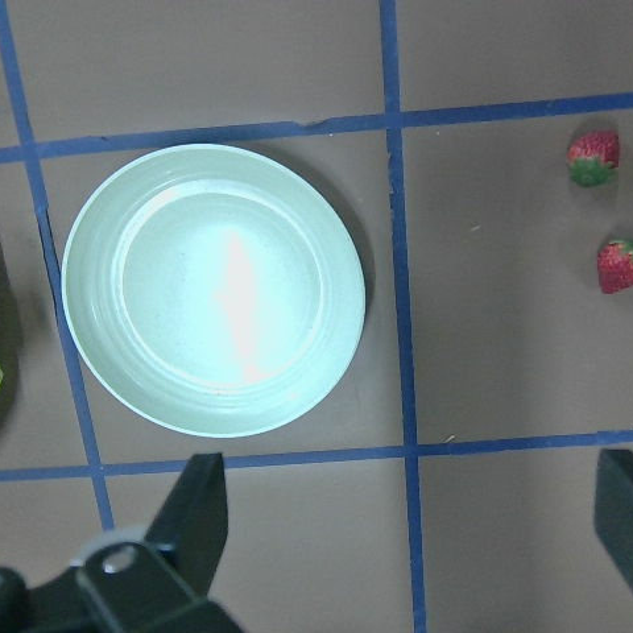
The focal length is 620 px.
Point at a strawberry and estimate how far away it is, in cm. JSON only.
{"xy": [594, 154], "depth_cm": 37.2}
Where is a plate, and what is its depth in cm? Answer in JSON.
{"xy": [212, 276], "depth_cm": 41.7}
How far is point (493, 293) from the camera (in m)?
0.425
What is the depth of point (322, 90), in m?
0.389
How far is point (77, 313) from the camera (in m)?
0.408
